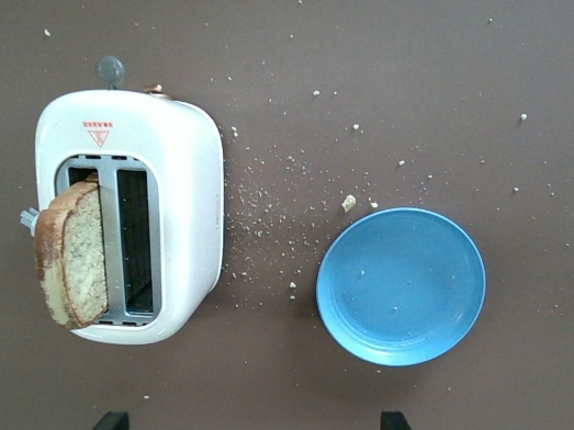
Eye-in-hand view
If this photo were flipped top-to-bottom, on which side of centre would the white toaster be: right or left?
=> left
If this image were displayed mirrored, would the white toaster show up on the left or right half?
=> right
